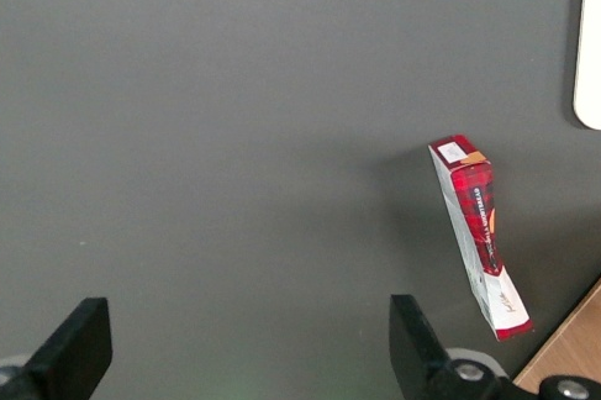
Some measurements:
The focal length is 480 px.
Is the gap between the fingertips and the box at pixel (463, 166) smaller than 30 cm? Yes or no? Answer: No.
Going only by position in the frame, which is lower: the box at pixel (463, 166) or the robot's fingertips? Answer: The robot's fingertips.
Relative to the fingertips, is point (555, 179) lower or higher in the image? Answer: Higher.
